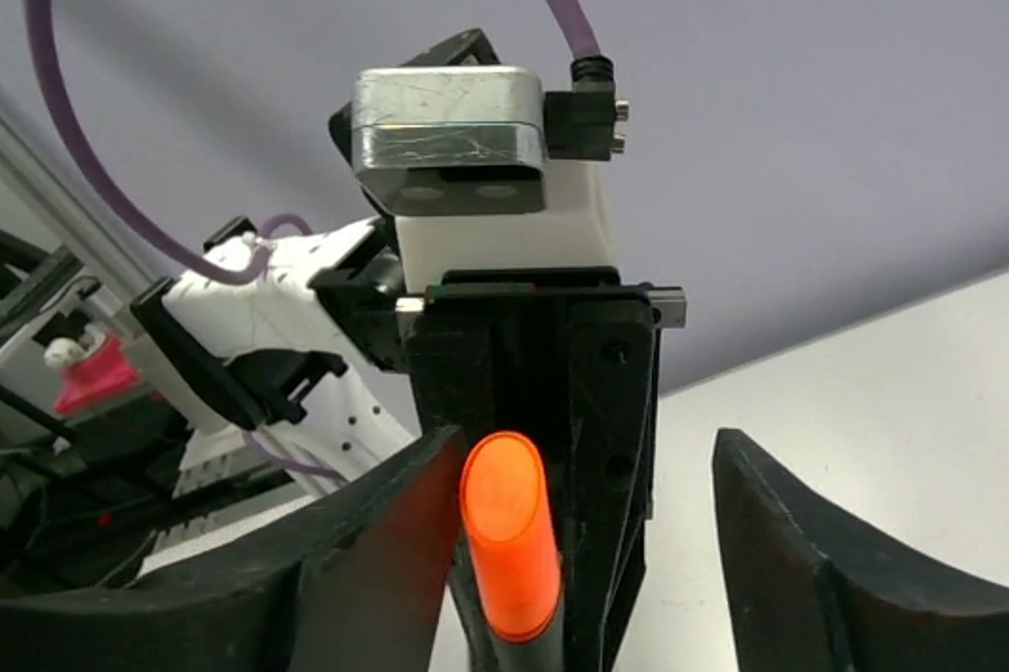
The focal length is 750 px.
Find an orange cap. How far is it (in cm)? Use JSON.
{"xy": [504, 486], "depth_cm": 13.5}
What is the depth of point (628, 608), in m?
0.23
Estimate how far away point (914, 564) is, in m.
0.08
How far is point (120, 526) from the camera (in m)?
2.39
